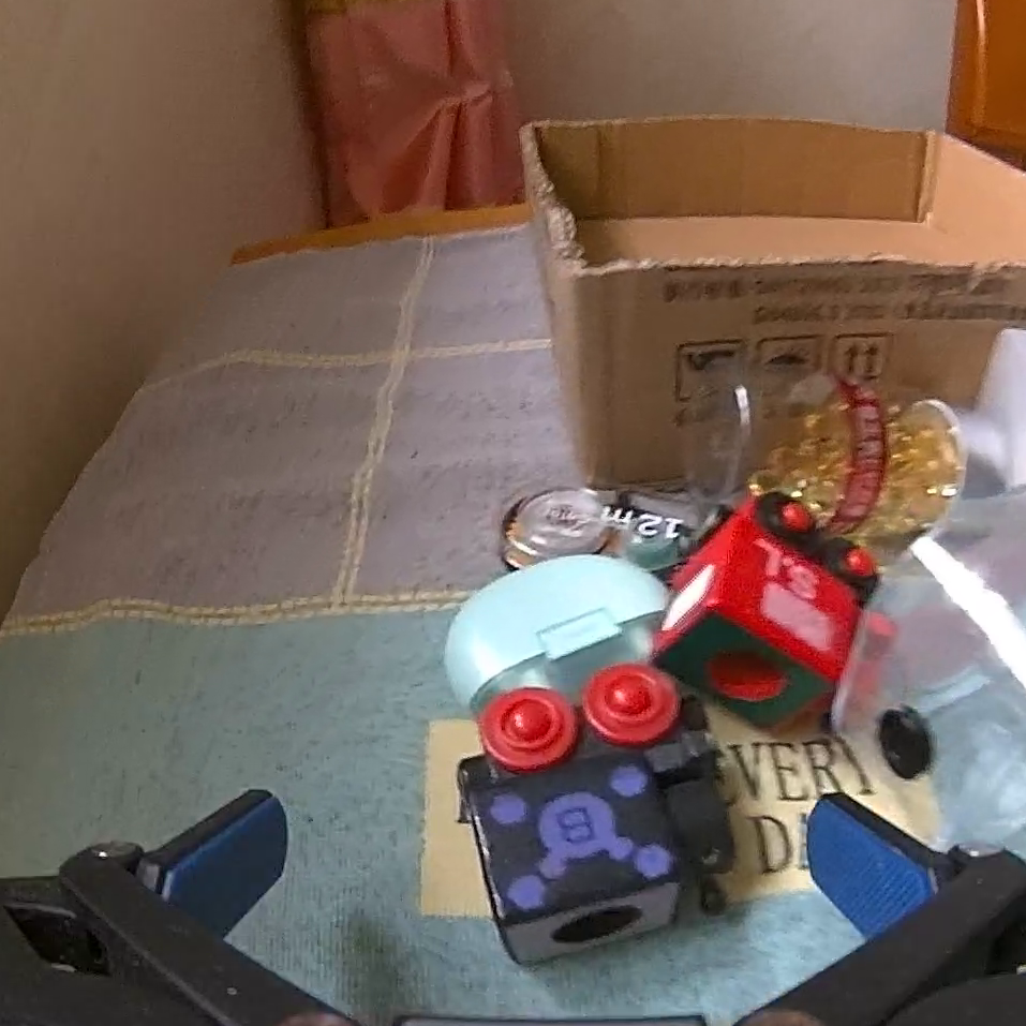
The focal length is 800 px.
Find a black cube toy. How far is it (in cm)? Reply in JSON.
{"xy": [596, 816], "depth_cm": 14.4}
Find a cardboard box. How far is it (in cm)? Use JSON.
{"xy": [757, 279], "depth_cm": 19.9}
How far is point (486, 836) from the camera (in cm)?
14.2
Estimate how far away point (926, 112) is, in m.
1.027
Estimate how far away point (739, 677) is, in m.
0.172
